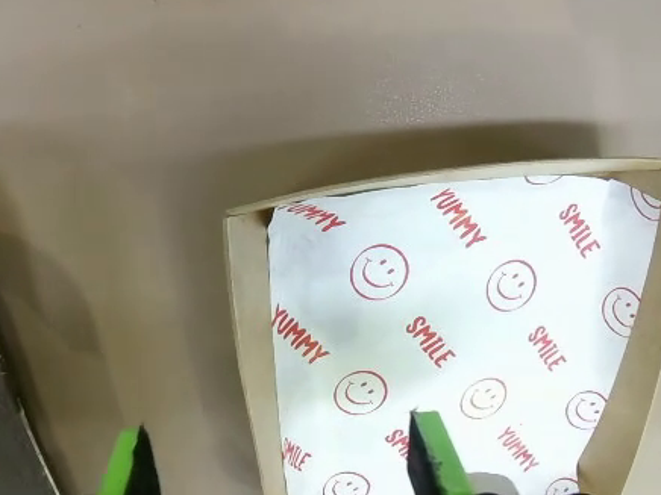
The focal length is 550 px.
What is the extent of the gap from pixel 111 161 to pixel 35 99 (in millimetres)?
29

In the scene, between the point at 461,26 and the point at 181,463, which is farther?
the point at 181,463

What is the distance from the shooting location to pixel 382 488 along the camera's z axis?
0.635 ft

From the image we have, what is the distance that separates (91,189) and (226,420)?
0.294 feet

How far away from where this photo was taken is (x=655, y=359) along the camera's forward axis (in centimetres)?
16.4

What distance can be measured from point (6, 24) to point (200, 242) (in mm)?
87

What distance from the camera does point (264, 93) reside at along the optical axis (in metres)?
0.146

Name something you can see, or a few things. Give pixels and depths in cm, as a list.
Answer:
- empty paper-lined box [454, 333]: 17.5 cm

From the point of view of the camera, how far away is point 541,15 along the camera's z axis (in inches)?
5.89

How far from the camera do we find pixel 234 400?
178mm

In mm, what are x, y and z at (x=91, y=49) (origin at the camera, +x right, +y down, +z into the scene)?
(-65, -55, 134)

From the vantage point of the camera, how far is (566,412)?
190mm

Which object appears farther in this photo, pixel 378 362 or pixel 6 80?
pixel 378 362

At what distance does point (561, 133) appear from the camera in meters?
0.163

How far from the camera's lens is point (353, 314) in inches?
6.62

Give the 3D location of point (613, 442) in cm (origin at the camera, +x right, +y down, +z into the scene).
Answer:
(11.0, 7.4, 18.4)

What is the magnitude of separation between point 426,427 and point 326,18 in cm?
11.1
